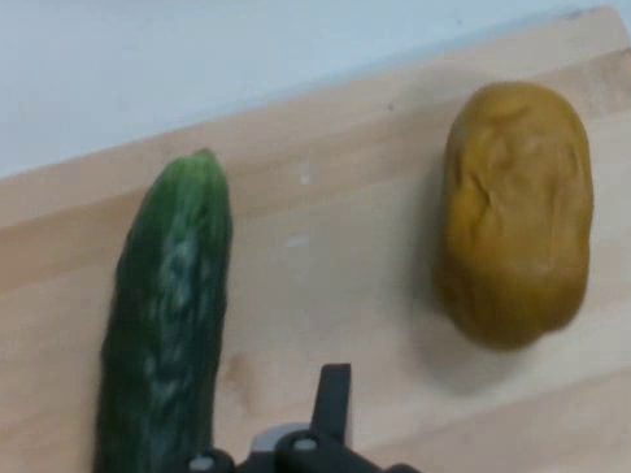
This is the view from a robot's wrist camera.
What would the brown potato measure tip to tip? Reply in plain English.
Looks like 0.096 metres.
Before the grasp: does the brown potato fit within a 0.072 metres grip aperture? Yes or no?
yes
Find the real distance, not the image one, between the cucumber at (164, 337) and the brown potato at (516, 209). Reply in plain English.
approx 0.121 metres
